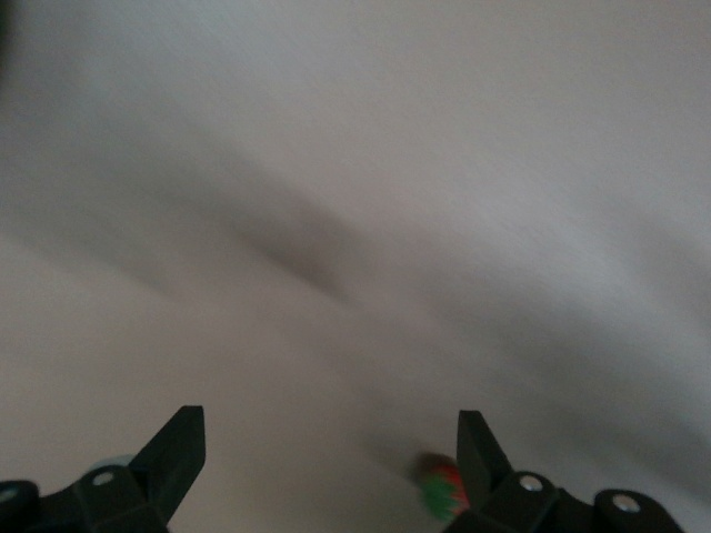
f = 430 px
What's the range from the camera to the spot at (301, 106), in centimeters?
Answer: I'd estimate 21.4 centimeters.
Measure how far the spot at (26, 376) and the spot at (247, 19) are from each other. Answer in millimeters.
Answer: That's roughly 240 millimeters.
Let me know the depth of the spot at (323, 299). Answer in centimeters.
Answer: Estimated at 24.3 centimeters.
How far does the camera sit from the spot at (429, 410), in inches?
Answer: The spot at (429, 410) sits about 10.4 inches away.
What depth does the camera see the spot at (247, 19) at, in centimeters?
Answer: Roughly 20.3 centimeters.
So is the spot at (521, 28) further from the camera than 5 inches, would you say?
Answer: yep
